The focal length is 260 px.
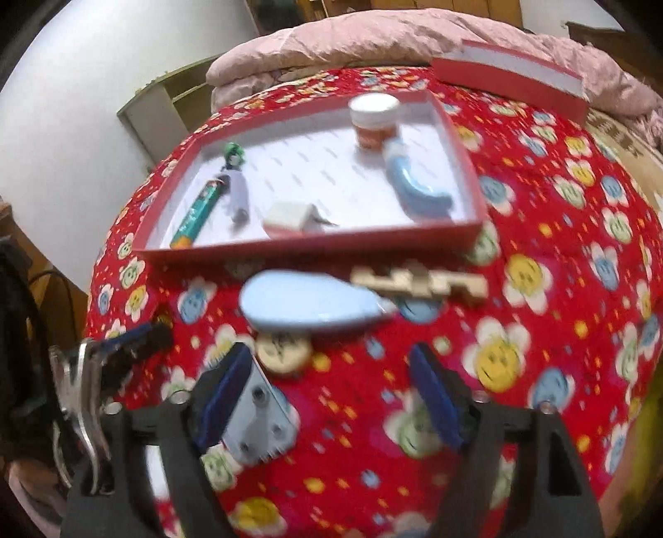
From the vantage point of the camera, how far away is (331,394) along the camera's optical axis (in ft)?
0.414

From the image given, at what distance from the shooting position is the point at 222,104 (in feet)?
2.217

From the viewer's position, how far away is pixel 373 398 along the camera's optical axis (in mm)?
120

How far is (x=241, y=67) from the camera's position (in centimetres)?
57.5

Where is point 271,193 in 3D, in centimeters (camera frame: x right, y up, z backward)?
(-5.1, 7.2, -20.6)

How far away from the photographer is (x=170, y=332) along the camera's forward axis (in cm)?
16.0

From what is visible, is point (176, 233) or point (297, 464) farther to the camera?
point (176, 233)

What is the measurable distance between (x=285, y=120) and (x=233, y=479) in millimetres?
321

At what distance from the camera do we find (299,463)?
0.111 meters

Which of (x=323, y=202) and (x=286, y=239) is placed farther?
(x=323, y=202)

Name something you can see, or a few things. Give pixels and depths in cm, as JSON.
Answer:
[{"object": "grey plate", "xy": [259, 418], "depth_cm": 12.4}, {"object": "red box", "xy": [315, 244], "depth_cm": 14.6}]

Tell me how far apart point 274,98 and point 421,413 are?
21.47 inches

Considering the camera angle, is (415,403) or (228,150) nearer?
(415,403)

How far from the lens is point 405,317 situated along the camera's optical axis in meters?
0.137

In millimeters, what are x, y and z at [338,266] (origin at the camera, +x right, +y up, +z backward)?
(4, 7, -159)

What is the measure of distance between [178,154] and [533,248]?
1.546 feet

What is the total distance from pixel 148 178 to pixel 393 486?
535 millimetres

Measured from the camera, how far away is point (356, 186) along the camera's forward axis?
0.612ft
